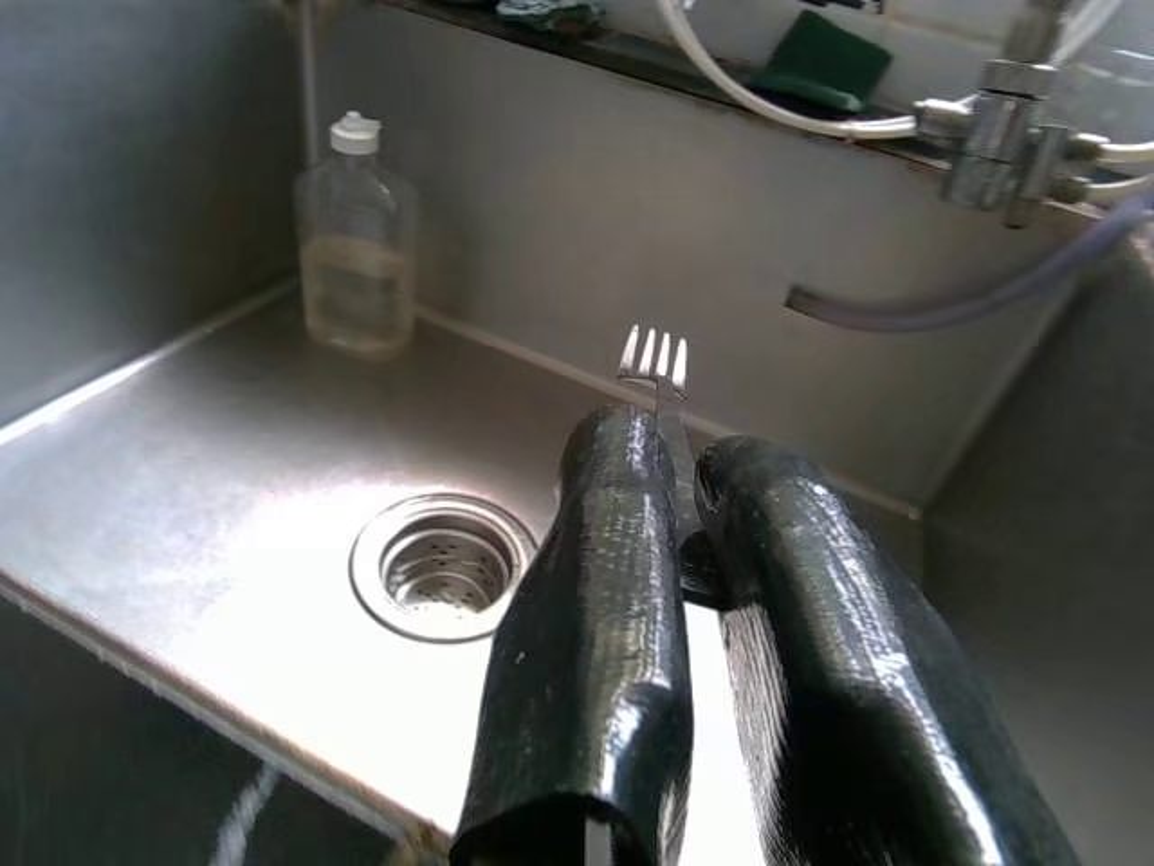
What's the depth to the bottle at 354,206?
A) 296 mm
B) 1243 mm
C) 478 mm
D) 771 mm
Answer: C) 478 mm
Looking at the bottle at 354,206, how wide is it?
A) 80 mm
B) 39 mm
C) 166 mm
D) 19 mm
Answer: A) 80 mm
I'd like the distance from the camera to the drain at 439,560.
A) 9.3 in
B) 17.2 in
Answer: B) 17.2 in
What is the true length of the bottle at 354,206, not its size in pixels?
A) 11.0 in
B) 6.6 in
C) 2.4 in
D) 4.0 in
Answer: B) 6.6 in
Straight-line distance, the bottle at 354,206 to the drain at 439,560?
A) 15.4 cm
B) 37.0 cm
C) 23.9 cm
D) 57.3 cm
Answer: C) 23.9 cm
